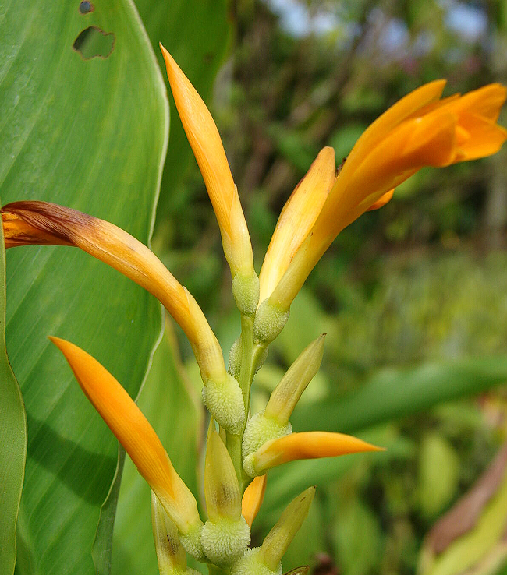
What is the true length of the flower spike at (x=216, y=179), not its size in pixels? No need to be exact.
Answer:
About 7 centimeters.
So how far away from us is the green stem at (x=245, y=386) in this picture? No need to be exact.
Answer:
About 23 centimeters.
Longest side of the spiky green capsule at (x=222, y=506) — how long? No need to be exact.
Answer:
About 4 centimeters.
